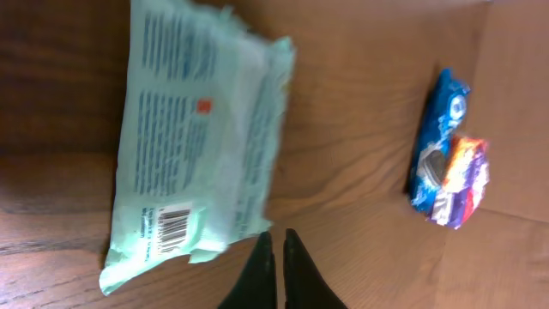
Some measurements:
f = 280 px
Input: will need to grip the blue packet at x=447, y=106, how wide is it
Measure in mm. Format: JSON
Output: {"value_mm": 44}
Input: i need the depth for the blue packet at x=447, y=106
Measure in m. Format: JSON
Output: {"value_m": 0.37}
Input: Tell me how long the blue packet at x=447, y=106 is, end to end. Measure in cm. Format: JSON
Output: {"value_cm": 19}
